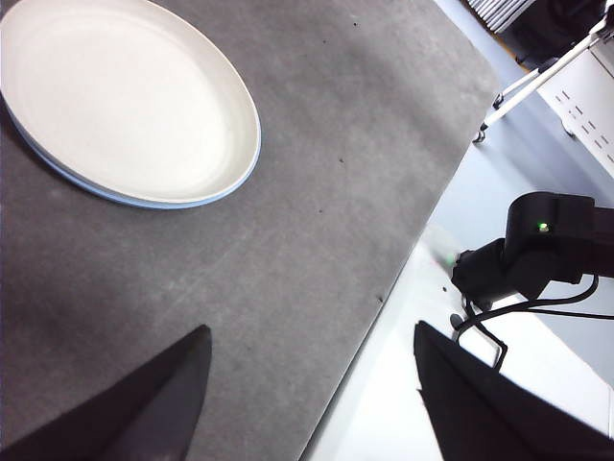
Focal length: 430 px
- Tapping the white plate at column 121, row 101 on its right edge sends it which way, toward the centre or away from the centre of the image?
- away from the centre
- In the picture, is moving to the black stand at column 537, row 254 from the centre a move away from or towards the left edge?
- away from
